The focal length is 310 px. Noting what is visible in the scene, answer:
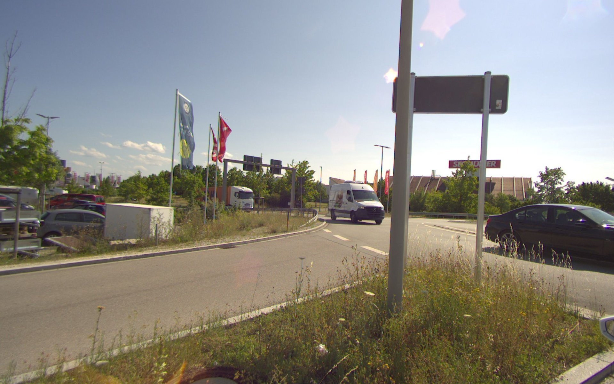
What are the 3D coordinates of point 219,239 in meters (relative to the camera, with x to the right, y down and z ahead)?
(-2.78, 1.34, 9.70)

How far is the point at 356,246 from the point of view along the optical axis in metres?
9.22

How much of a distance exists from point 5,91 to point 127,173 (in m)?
50.0

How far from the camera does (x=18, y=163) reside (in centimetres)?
819

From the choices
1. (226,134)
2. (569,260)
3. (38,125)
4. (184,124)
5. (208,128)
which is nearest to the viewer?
(569,260)

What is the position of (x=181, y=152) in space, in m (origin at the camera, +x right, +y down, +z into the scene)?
(-7.19, -2.23, 17.67)

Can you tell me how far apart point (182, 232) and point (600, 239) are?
12.1 metres

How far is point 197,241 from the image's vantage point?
9.60 metres

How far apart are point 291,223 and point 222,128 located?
9.37 meters

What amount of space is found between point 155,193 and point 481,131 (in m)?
39.1

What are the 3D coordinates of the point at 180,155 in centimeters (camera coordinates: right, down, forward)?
(-721, -211, 1768)

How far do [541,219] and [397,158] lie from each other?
26.3 feet

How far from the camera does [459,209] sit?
50504 millimetres

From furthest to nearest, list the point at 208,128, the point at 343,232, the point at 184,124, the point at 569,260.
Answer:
the point at 208,128 → the point at 184,124 → the point at 343,232 → the point at 569,260

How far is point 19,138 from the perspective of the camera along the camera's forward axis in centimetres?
824

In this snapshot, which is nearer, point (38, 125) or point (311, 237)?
point (38, 125)

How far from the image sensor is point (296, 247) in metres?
8.87

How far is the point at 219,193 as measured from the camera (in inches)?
2006

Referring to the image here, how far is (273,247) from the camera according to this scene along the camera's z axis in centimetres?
873

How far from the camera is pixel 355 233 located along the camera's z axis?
40.9 ft

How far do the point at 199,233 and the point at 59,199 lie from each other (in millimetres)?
25838

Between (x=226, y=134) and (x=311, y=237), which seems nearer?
(x=311, y=237)

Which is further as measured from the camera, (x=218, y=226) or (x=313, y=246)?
(x=218, y=226)
